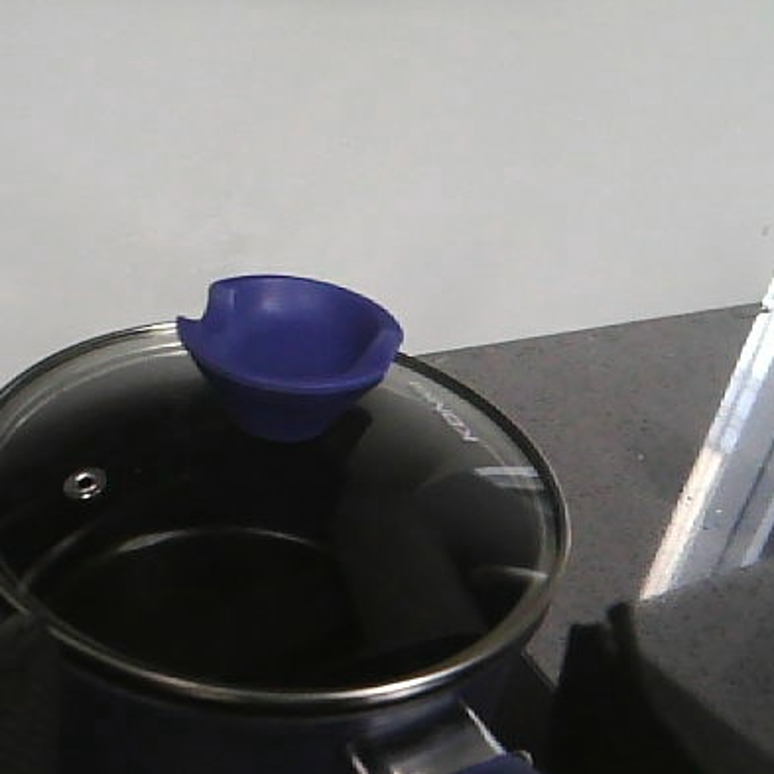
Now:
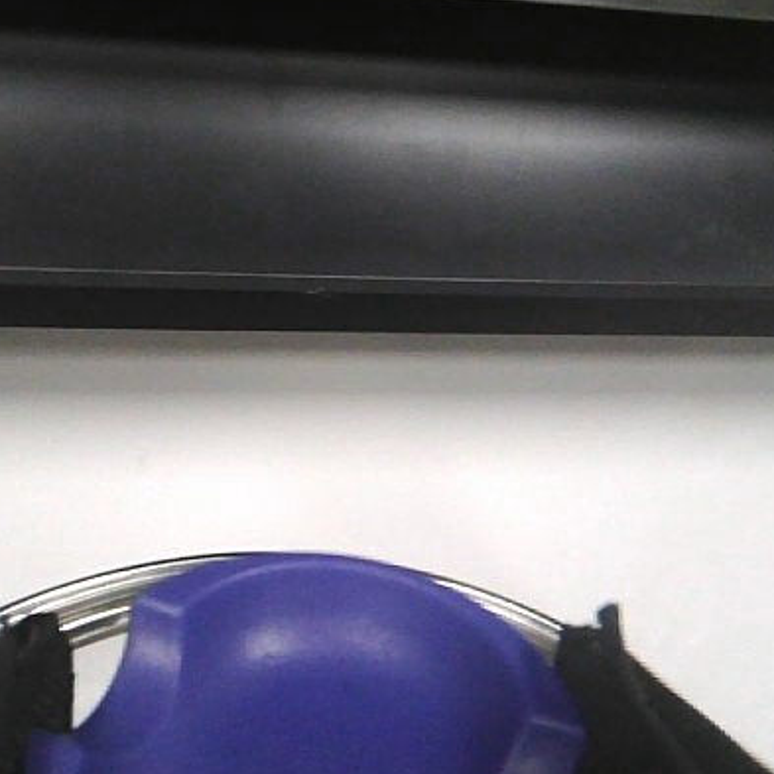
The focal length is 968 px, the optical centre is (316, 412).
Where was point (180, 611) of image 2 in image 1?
moved
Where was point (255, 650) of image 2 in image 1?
moved
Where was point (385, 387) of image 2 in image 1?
out of view
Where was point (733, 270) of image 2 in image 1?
out of view
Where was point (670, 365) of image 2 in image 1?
out of view
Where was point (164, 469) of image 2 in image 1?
out of view
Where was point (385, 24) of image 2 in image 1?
out of view
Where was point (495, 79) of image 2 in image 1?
out of view
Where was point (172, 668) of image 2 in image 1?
moved
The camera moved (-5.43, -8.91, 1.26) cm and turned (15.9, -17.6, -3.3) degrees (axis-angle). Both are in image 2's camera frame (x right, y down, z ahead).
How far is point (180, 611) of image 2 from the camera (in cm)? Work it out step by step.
Match in image 1: it moved, so can't triangulate
Depth ≈ 11.1 cm
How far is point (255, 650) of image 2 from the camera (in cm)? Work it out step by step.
Match in image 1: it moved, so can't triangulate
Depth ≈ 11.3 cm
